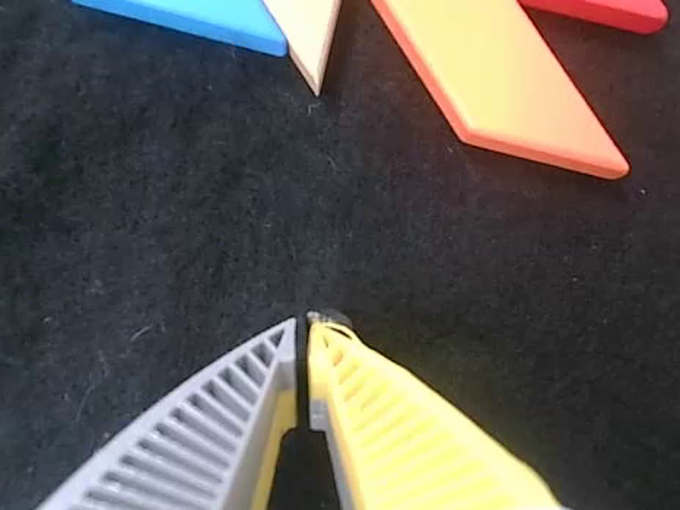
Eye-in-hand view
What's the range from the camera to point column 623, row 241 in millimetres? 144
What's the range from the camera to point column 676, row 344 in millimetres? 142
What's the range from the camera to point column 372, row 149 in millimetres? 144
What's the range from the camera to point column 407, row 340 in millimetres? 140
What's the range from the camera to point column 524, row 504 in millimetres? 82
What's the range from the camera to point column 362, row 405 in millimetres? 106
